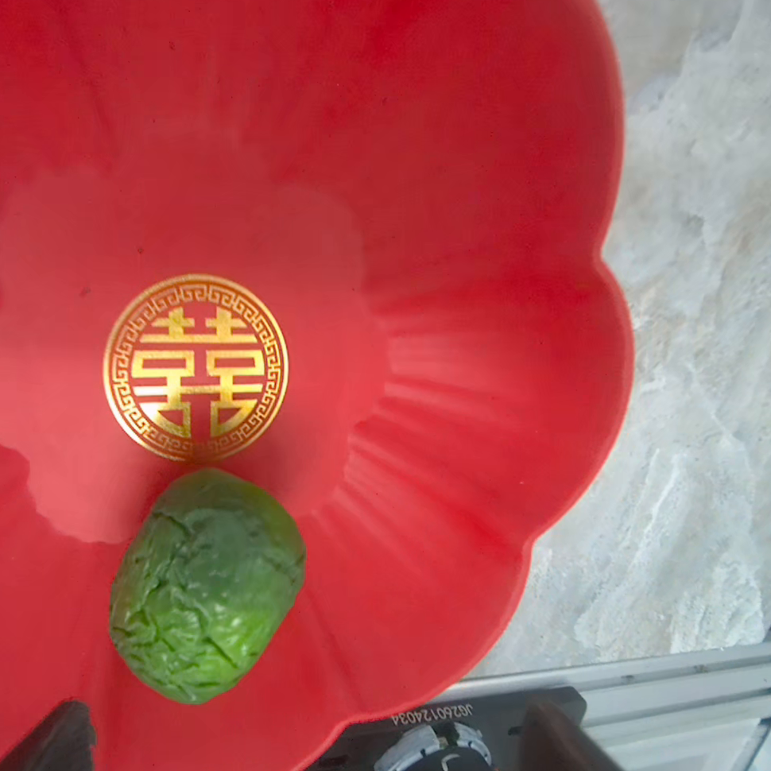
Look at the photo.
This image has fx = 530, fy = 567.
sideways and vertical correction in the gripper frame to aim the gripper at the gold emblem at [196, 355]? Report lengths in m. You'd move 0.040 meters left and 0.029 meters up.
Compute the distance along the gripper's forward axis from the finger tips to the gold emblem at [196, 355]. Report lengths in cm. About 10.4 centimeters, forward only.
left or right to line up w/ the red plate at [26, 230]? I'm going with left.
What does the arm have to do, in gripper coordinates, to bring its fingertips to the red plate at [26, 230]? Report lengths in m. Move the gripper 0.082 meters left, 0.067 meters up and 0.094 meters forward.
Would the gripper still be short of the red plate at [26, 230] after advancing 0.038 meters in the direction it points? yes
